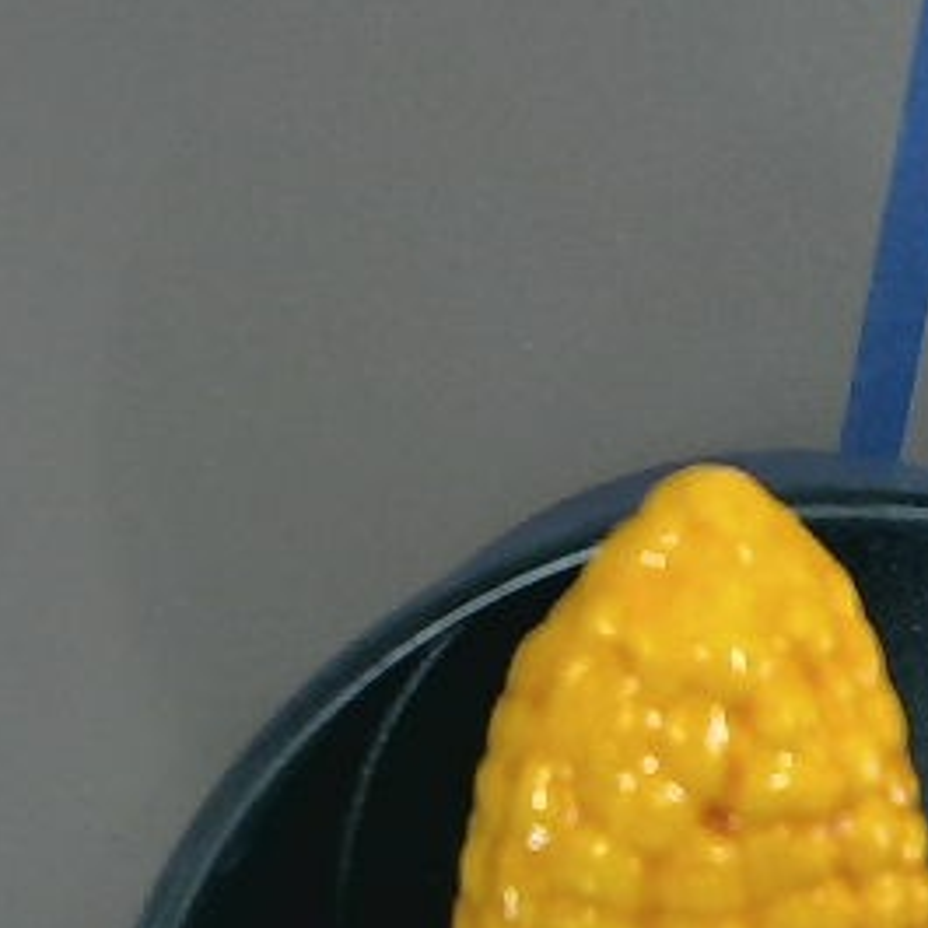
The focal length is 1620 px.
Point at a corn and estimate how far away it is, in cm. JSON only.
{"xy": [698, 884], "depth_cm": 15.3}
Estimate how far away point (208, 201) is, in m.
0.27
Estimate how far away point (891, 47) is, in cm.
25.8
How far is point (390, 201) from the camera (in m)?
0.27
